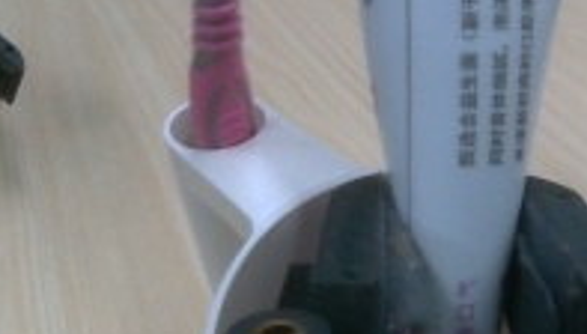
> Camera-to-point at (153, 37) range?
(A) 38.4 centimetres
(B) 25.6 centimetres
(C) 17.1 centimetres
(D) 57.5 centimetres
(A)
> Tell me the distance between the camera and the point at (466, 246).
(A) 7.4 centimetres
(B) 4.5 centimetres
(A)
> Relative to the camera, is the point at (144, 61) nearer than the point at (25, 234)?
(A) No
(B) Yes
(A)
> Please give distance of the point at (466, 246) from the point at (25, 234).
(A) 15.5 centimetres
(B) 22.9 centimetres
(B)
